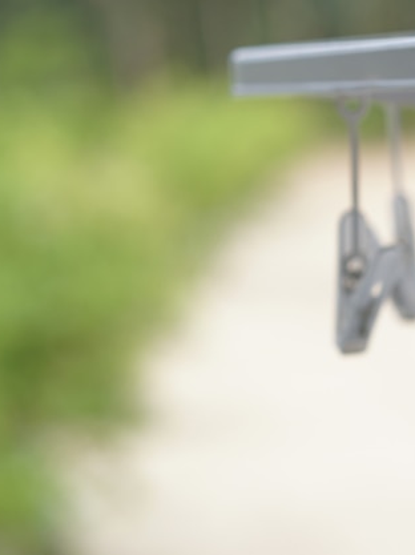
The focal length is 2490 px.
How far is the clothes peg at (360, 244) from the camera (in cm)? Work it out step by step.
Edges: (363, 99), (363, 350)
Physical size ≈ 10.1 cm
Size in the image = 350 − 99 = 251 px
Depth = focal length × physical size ÷ size in the image = 2490 × 10.1 ÷ 251 = 100.2 cm
